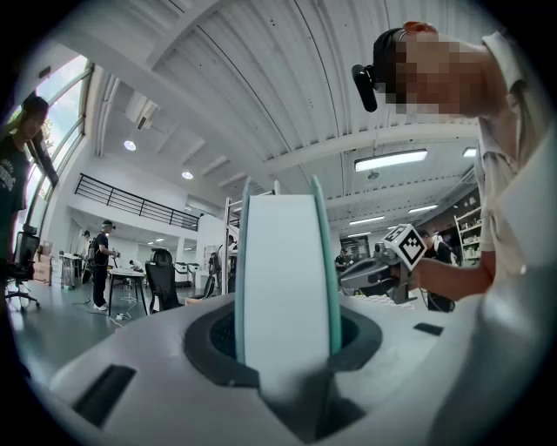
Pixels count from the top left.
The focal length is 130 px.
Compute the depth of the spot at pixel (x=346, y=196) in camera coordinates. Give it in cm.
326
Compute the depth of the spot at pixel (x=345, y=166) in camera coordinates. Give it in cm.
217
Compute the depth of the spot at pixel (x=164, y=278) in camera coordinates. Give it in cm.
105
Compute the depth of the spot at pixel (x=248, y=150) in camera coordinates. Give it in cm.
169
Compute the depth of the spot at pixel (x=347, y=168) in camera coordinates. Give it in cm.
222
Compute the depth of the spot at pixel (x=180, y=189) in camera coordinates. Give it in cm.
559
